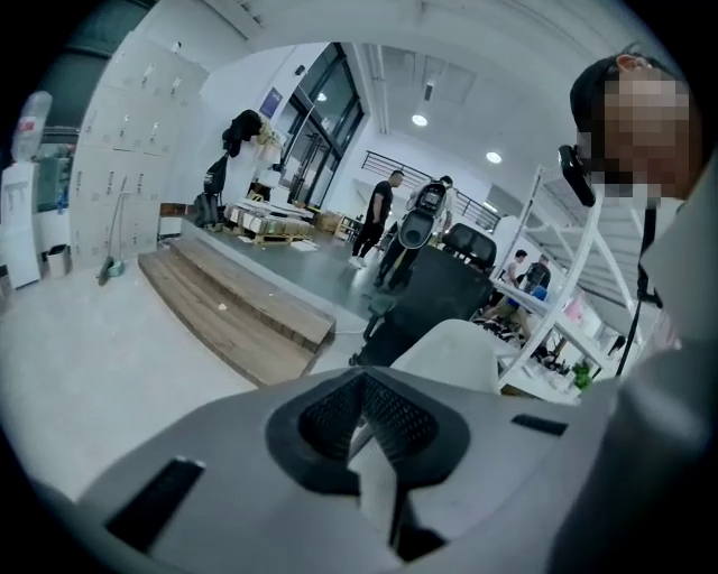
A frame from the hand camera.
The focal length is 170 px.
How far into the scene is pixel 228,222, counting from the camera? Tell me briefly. The distance from the camera to pixel 228,222 is 5.3 feet.
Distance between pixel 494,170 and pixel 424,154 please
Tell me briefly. The segment joining pixel 494,170 and pixel 424,154 has a length of 8.6 feet.
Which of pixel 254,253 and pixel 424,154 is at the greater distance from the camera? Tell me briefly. Measured from the camera, the farther of pixel 254,253 and pixel 424,154 is pixel 424,154.
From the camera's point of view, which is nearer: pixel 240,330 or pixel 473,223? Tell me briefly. Between pixel 240,330 and pixel 473,223, the one closer to the camera is pixel 240,330.
